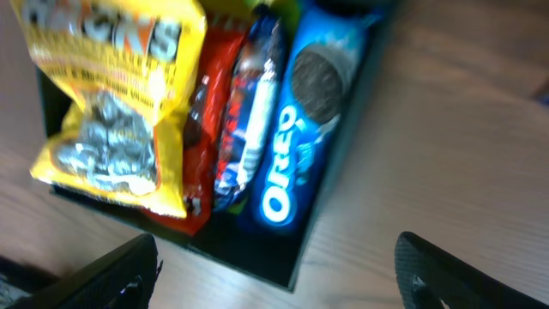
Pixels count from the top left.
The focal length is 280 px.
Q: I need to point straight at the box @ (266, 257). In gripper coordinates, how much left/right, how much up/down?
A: 0.5 centimeters to the left; 8.2 centimeters down
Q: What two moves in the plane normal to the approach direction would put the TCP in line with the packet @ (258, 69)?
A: 0.9 centimeters to the left; 4.7 centimeters up
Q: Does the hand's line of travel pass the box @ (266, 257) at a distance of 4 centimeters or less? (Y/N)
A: N
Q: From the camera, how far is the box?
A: 20.2 centimeters
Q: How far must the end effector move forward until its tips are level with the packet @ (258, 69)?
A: 10.9 centimeters
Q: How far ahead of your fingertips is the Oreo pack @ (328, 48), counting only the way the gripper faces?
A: 9.4 centimeters
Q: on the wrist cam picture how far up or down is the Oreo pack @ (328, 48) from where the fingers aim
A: 6.0 centimeters up
